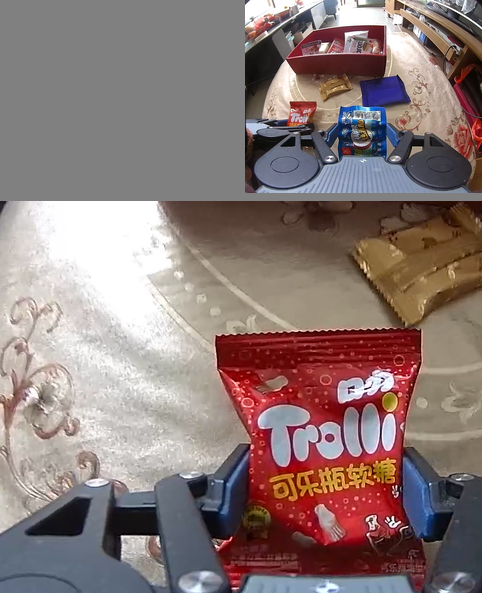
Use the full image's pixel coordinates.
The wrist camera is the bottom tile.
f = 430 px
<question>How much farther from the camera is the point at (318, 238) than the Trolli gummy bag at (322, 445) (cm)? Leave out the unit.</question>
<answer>6.7</answer>
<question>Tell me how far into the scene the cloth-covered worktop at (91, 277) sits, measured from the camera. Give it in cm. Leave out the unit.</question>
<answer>21.7</answer>
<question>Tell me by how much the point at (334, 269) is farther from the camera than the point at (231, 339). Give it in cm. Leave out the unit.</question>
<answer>4.8</answer>
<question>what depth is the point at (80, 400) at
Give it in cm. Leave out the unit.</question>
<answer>19.2</answer>
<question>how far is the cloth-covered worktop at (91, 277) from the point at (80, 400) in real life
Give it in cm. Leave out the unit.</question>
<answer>7.0</answer>
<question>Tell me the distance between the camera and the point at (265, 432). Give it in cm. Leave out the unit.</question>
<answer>14.2</answer>
